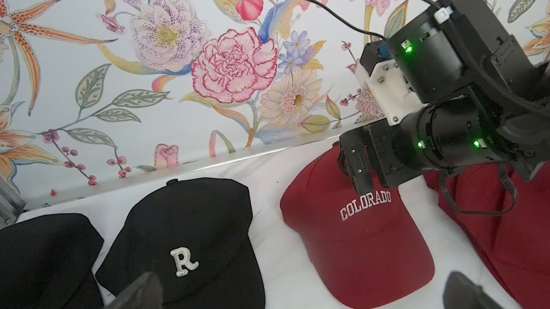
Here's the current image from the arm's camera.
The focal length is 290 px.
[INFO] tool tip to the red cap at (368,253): 30.6 cm.
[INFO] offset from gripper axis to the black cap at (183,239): Left: 14.5 cm, down: 18.3 cm.
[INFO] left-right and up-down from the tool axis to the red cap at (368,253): Right: 8.4 cm, down: 21.6 cm.
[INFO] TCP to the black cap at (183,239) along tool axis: 19.1 cm.
